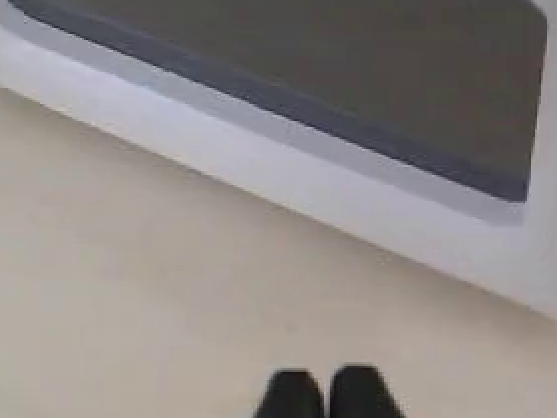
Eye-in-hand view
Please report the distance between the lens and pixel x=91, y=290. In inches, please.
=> 17.6in
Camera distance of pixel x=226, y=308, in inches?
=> 17.0in
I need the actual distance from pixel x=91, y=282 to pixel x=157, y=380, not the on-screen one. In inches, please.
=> 2.3in
